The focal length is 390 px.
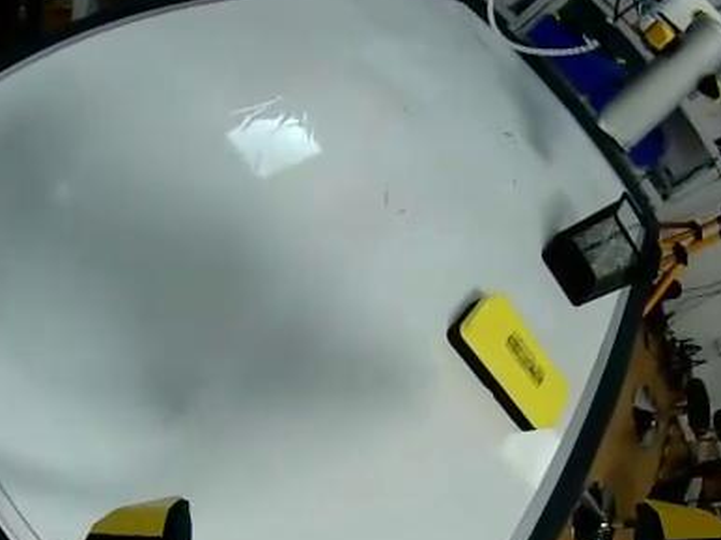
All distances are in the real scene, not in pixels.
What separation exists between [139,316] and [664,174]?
233.3 centimetres

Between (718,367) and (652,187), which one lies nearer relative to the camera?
(652,187)

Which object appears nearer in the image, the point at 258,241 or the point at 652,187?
the point at 258,241

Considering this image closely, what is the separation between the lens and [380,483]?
0.697 feet

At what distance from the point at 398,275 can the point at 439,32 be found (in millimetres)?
447

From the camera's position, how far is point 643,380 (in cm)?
181.0

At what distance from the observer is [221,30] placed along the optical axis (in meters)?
0.323

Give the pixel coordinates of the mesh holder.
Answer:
(600,247)

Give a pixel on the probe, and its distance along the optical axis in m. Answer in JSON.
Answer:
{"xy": [665, 77], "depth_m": 0.262}

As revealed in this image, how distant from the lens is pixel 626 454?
1481 millimetres

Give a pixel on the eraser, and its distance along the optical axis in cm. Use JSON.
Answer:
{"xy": [512, 361], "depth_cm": 26.6}

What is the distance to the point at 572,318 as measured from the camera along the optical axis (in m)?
0.363

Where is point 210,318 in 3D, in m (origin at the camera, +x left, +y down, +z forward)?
(0.087, 0.025, 0.214)

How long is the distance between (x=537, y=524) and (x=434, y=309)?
197mm

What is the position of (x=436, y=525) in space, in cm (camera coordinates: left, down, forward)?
(-4.6, 16.4, 21.2)

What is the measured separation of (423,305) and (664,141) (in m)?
2.085

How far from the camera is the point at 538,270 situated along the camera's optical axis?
0.367 meters

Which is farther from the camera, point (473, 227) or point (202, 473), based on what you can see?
point (473, 227)

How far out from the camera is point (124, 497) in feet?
0.494

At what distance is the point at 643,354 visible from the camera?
191.3 centimetres
